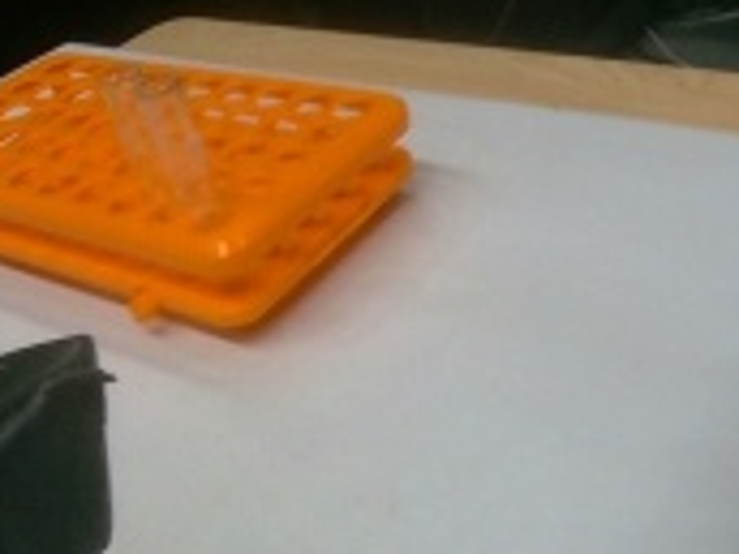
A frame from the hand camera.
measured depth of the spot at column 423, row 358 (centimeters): 33.4
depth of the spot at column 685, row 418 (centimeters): 28.4
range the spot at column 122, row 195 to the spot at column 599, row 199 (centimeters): 19.6
